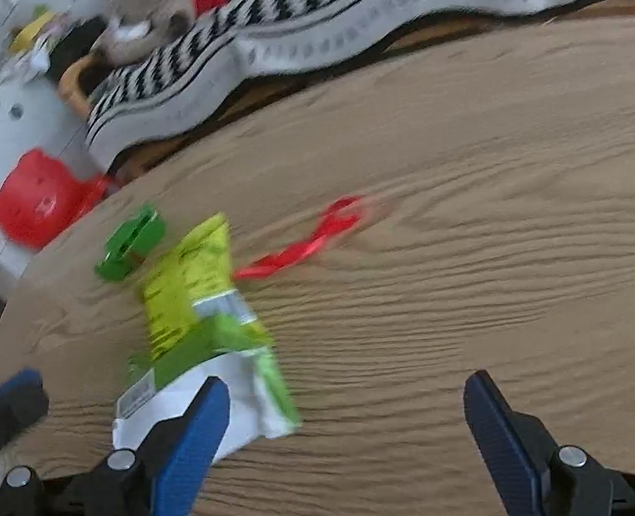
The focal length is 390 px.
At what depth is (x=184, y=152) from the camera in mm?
431

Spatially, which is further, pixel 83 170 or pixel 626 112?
pixel 83 170

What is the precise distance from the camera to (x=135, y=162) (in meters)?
1.065

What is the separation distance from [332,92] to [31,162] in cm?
130.8

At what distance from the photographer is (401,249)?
0.656ft

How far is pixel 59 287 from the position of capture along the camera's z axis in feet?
1.393

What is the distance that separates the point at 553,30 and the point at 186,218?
373 mm

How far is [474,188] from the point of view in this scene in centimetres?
20.0

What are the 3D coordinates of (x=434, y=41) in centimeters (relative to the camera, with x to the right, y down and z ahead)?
(23.3, -45.8, 69.2)

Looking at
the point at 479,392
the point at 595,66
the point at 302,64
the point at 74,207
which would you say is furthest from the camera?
the point at 74,207

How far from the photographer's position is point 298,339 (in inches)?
7.84

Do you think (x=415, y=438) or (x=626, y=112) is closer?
(x=415, y=438)

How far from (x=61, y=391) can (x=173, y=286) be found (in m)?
0.224

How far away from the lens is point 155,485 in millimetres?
66

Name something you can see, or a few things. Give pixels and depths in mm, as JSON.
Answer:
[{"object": "red plastic stool", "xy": [37, 197], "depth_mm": 1091}]

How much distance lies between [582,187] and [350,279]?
0.446ft

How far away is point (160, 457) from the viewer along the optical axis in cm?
7.5

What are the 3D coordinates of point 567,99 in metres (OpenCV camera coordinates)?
(0.164, -0.110, 0.204)
